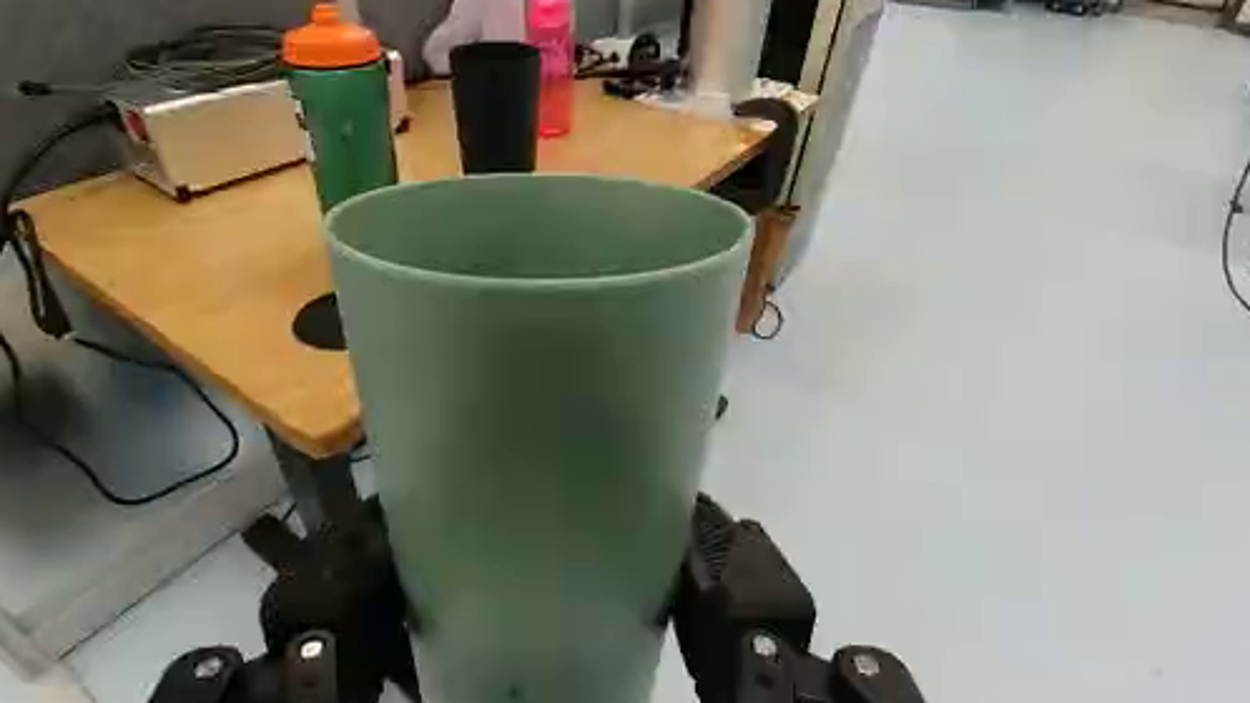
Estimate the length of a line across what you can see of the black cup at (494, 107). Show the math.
True size ≈ 7.6 cm
Edges: (455, 107), (538, 107)
Apparent size = 538 - 455 = 83 px
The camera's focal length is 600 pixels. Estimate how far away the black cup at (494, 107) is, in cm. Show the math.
Distance = focal length * true size / apparent size = 600 * 7.6 / 83 = 54.9 cm
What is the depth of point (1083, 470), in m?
1.233
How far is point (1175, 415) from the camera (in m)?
1.365
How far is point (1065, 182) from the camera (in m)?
2.452
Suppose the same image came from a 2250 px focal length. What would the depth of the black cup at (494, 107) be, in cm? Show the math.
Distance = focal length * true size / apparent size = 2250 * 7.6 / 83 = 206.0 cm
